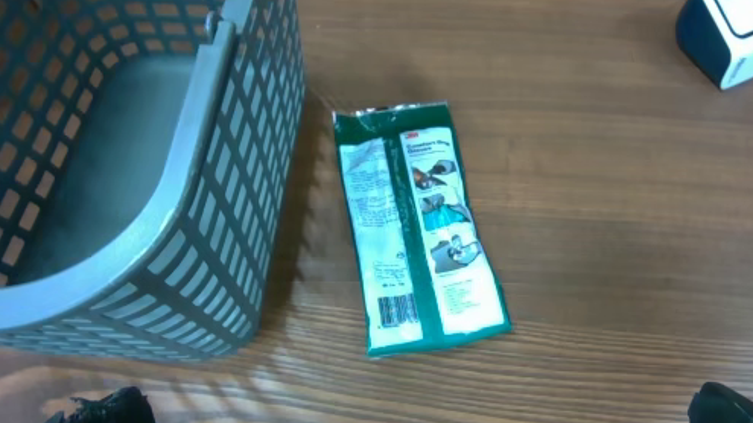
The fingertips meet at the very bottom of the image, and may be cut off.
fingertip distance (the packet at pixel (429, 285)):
0.389 m
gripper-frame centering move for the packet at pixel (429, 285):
left 0.004 m, down 0.180 m
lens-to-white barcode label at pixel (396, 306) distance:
0.472 m
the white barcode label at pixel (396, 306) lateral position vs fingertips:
left 0.035 m
